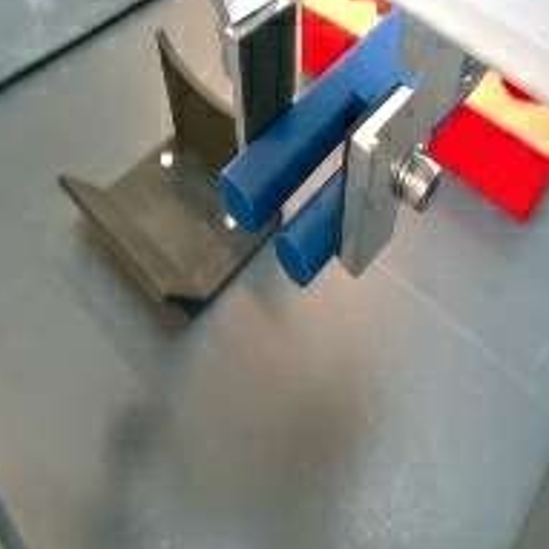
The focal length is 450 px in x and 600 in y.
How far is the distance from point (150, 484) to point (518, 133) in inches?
11.42

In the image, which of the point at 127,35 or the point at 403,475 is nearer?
the point at 403,475

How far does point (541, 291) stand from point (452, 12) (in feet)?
0.92

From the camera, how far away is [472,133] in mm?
327

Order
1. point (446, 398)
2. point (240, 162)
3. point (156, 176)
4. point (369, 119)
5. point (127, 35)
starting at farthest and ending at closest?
point (127, 35), point (156, 176), point (446, 398), point (240, 162), point (369, 119)

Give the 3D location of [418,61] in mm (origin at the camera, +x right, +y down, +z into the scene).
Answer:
(33, -36, 101)

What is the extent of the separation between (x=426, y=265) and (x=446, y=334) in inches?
1.73

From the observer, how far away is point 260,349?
0.947 ft

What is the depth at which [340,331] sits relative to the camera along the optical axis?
291mm

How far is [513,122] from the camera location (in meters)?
0.31

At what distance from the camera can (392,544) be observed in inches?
9.02

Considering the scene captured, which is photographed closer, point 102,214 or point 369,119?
point 369,119

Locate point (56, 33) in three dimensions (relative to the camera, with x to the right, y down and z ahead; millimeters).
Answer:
(-218, -181, 453)

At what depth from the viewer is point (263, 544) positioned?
23.3 cm

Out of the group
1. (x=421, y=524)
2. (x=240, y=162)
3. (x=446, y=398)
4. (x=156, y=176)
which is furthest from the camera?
(x=156, y=176)

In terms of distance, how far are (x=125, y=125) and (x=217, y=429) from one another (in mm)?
239

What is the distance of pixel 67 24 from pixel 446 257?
0.40 m

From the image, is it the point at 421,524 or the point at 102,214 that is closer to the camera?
the point at 421,524

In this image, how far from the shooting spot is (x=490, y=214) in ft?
1.10

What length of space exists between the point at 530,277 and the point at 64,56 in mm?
452

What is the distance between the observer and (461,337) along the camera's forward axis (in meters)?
0.28

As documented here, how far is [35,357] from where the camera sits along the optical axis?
11.53 inches

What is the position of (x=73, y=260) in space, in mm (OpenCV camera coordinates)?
(-146, -8, 331)
